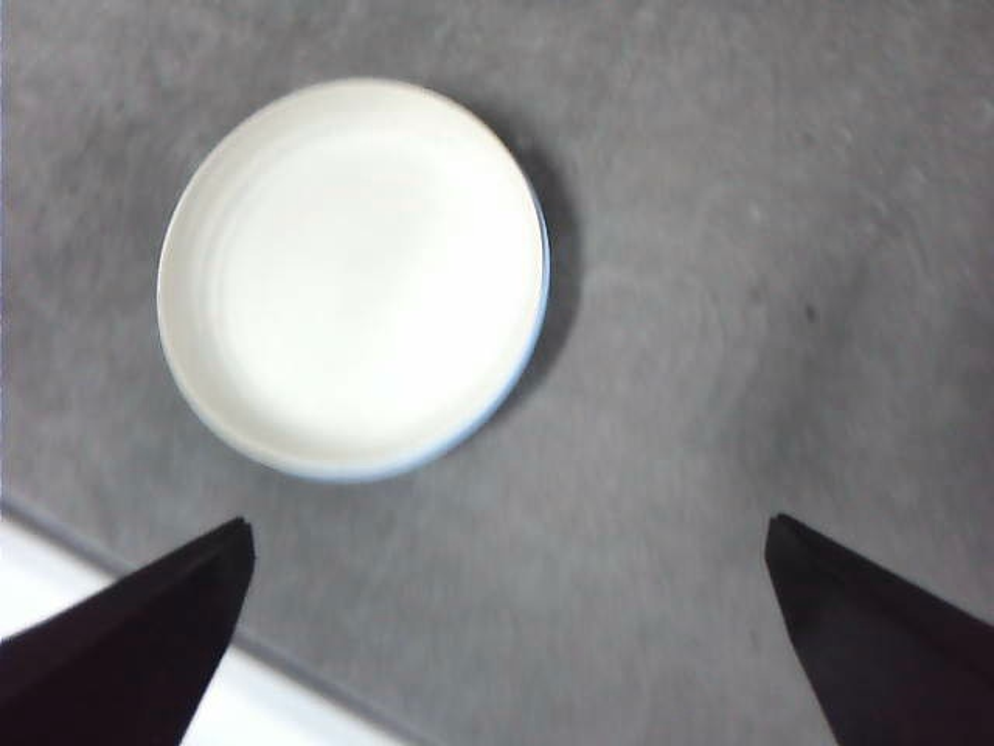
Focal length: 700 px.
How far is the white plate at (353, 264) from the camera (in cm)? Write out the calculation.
Real size ~ 20.3 cm
Edge pixels: (208, 426), (496, 138)
Size in pixels = sqrt((496 - 208)**2 + (426 - 138)**2) = 407 px
Distance from the camera = focal length * real size / size in pixels = 700 * 20.3 / 407 = 34.9 cm
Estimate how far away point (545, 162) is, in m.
0.366
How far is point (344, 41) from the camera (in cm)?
41.7
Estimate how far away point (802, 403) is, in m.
0.310
